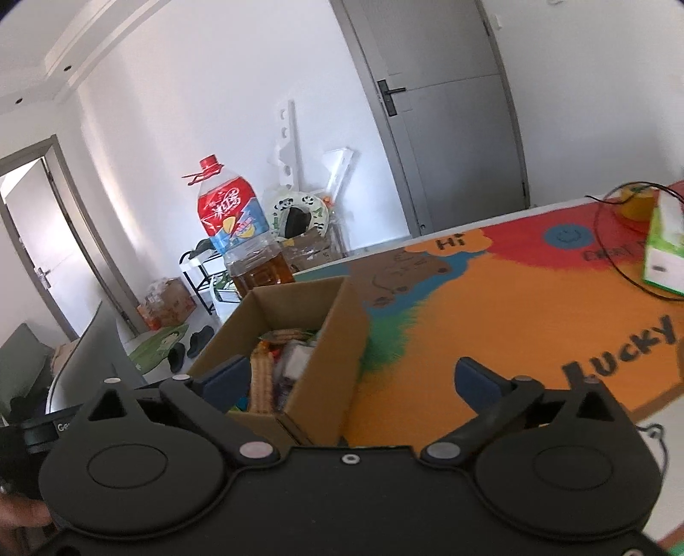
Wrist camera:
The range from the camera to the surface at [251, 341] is 0.42 m.
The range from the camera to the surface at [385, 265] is 0.58 m.
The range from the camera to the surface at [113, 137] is 1.78 m.
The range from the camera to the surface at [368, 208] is 2.03 m.
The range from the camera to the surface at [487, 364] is 0.32 m.
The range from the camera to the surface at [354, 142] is 1.81 m.
